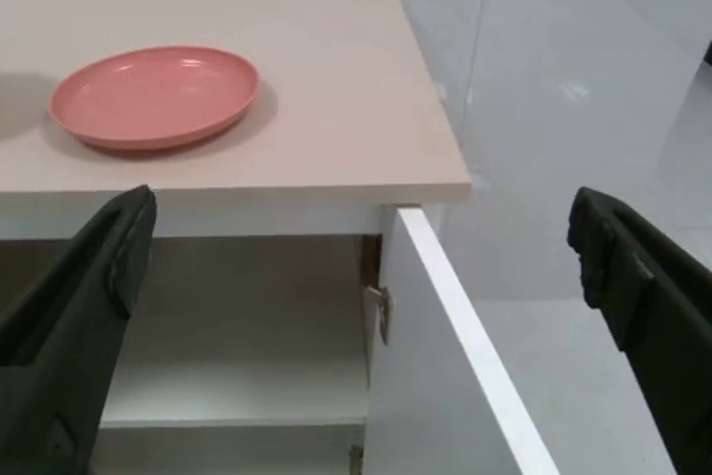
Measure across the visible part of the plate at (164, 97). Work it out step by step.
Physical span ≈ 16.4 cm
Endpoints: (53, 118), (258, 81)
Span in the image = √((258 − 53)² + (118 − 81)²) = 208 px
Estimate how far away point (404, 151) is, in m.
0.39
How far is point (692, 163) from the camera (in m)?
1.60
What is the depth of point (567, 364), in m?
1.11
